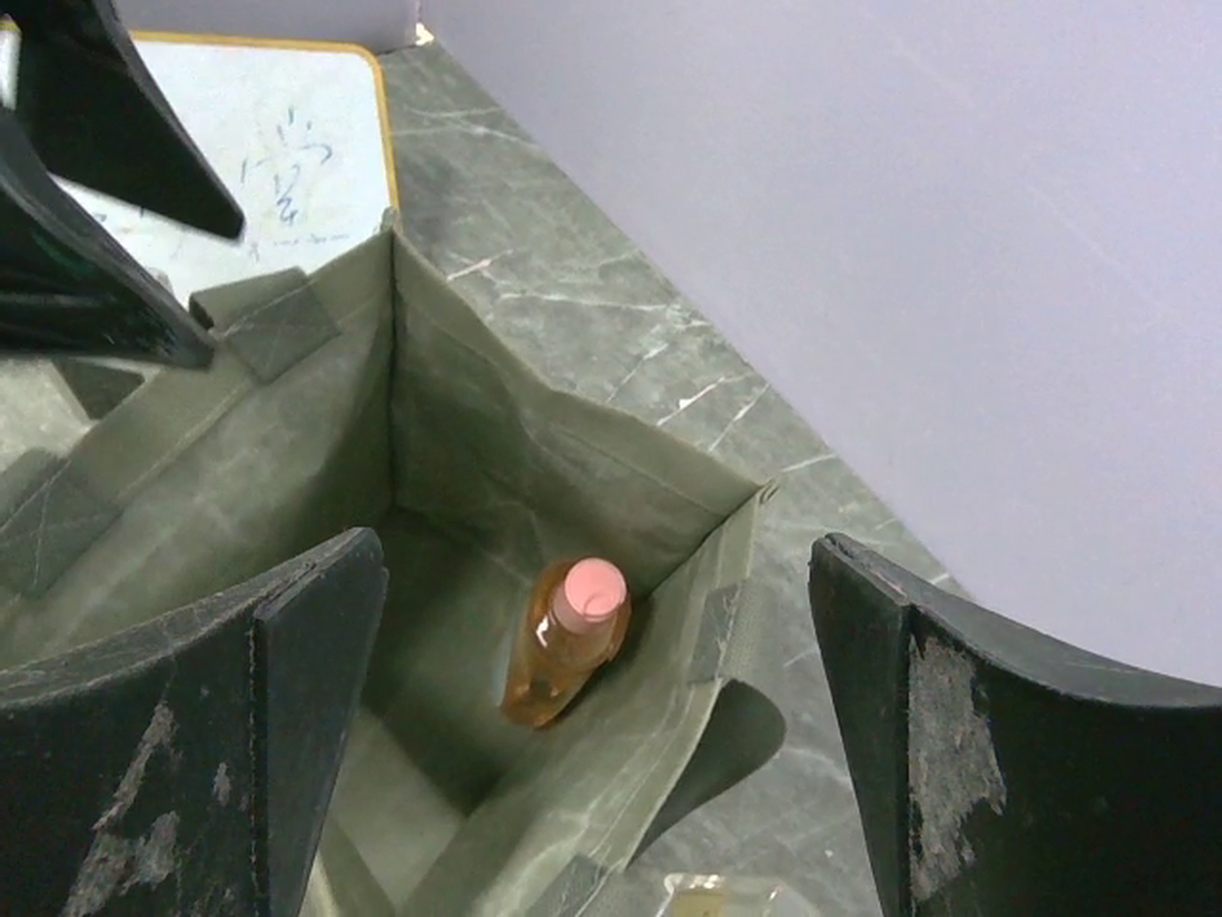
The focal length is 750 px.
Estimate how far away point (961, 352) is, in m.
0.56
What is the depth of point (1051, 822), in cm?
7.1
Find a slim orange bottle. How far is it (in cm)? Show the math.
Position in the image: (575, 621)
Edges: (520, 623), (604, 661)
Apparent size = sqrt((604 - 520)**2 + (661 - 623)**2) = 92 px
Real size ~ 4.9 cm
Depth = focal length * real size / apparent size = 750 * 4.9 / 92 = 39.9 cm
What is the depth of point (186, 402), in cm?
27.4
